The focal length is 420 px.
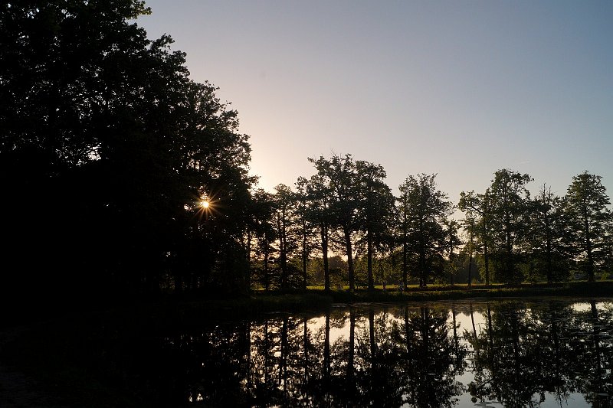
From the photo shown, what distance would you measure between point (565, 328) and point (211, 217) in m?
29.9

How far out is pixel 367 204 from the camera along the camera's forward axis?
58.5 m

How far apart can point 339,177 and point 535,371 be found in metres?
47.5

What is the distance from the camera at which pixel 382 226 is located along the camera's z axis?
58.4 m

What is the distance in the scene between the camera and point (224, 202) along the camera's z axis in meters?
41.3

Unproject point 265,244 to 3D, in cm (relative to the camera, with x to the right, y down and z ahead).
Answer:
(-582, 576, 6016)

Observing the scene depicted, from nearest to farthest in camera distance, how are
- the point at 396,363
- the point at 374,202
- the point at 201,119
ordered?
1. the point at 396,363
2. the point at 201,119
3. the point at 374,202

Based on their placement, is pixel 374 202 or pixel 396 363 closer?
pixel 396 363

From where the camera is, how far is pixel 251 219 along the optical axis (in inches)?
1724

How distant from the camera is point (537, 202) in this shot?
66688 mm

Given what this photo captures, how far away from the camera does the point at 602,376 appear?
1287cm

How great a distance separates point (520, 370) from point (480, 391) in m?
2.93

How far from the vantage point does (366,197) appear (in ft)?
196

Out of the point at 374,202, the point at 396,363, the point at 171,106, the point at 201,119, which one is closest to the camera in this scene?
the point at 396,363

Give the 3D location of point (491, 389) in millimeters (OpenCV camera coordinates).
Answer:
(5302, 5313, 12148)

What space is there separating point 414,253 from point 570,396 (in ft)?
183

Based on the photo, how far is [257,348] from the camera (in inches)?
750

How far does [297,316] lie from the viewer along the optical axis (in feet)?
112

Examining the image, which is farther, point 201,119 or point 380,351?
point 201,119

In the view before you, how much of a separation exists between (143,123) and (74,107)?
385 centimetres

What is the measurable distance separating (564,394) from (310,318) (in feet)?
73.1

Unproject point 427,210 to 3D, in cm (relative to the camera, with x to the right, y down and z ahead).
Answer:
(1882, 95, 6569)

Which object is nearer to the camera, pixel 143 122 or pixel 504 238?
pixel 143 122
